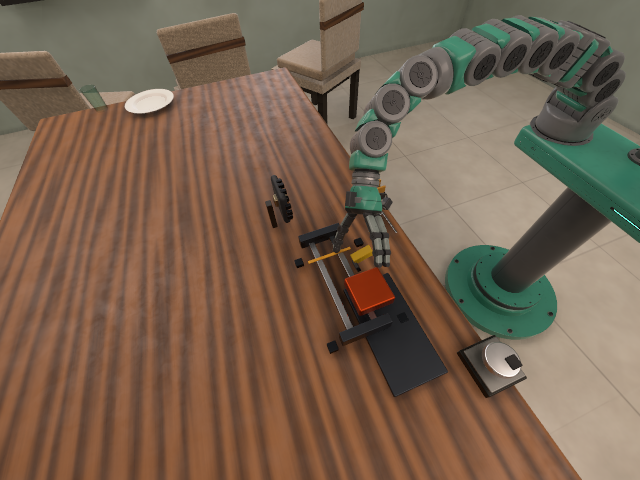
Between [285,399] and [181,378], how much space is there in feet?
0.778

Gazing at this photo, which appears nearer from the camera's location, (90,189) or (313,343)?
(313,343)

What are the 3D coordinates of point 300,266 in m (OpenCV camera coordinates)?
(-0.053, 0.072, 0.762)

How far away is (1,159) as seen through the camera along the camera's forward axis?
241.9cm

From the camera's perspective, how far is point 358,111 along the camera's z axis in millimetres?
2633

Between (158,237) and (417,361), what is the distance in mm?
792

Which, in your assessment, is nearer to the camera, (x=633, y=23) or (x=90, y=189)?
(x=90, y=189)

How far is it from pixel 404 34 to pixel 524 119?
5.904 ft

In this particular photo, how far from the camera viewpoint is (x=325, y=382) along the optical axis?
598 mm

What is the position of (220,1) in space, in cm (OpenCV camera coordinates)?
(-88.9, -213.0, 249.0)

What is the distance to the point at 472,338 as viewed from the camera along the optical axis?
25.16 inches

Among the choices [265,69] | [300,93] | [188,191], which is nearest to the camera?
[188,191]

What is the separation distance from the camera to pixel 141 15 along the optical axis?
2376 mm

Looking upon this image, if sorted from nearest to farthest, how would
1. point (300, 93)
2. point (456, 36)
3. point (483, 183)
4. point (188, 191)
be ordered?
point (456, 36), point (188, 191), point (300, 93), point (483, 183)

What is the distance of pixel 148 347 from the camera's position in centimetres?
65.7

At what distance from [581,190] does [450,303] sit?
0.586 metres

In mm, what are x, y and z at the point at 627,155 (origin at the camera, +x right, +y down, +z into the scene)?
(942, -259, 854)

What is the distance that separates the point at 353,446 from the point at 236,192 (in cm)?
77.7

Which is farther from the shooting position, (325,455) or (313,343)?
(313,343)

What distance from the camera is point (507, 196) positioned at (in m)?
1.932

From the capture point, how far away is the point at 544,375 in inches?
50.44

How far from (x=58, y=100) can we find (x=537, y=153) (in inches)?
88.22

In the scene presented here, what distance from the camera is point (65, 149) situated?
3.723 feet
